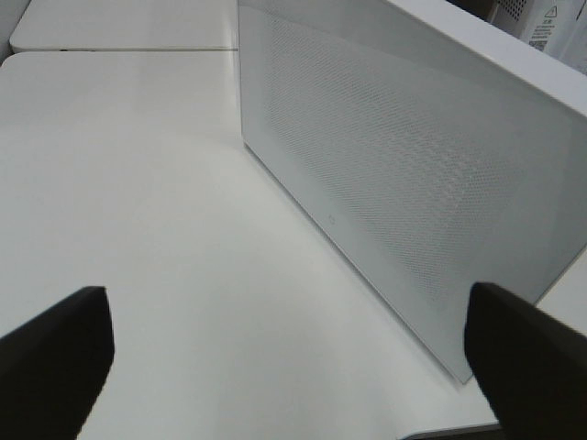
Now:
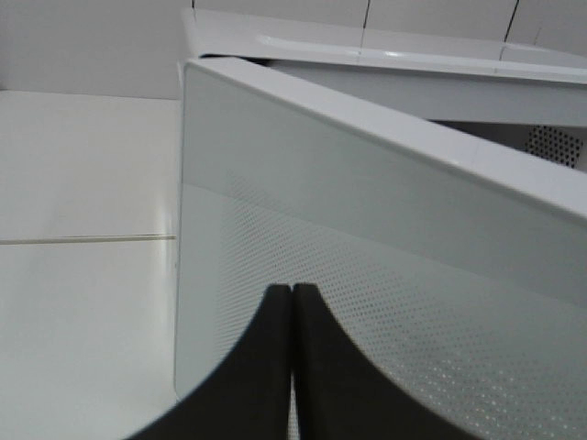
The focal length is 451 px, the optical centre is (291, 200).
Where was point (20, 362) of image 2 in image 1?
[149, 121]
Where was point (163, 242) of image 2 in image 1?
[230, 52]
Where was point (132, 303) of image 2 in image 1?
[212, 92]
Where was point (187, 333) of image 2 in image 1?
[247, 91]
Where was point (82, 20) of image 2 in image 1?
out of view
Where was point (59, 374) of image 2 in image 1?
[173, 128]
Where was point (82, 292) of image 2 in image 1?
[179, 84]
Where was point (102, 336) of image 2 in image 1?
[195, 110]
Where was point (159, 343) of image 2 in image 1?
[231, 116]
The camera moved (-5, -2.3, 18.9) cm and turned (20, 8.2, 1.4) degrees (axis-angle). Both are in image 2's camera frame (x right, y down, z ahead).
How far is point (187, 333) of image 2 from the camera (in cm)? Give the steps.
Same point in image 1: (247, 91)
Lens distortion: small
With the camera's turn undone = (247, 91) rotated by (-20, -8.2, -1.4) degrees = (181, 252)
Shift in y = 252 - 333 = -81 px
Pixels from centre = 252 - 200 = 52 px
Depth = (focal length × move down - pixels from centre × move ahead) / shift = (451 × (-2.3) - 52 × 18.9) / (-81) = (-1037.3 - 982.8) / (-81) = -2020.1 / (-81) = 24.9 cm
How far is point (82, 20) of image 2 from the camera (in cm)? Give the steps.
Same point in image 1: out of view, so can't triangulate
Depth ≈ 86.2 cm
